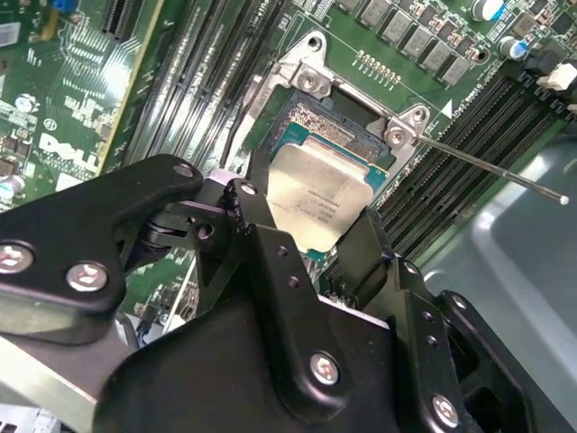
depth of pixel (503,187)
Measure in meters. Roughly 0.182 m.
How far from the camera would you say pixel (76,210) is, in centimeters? Roughly 7.2 cm.
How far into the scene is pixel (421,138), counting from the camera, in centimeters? Roughly 15.7 cm.
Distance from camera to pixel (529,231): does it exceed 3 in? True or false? True.
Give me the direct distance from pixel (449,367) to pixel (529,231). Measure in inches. Roughly 4.6 in.
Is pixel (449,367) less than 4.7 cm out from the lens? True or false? False.
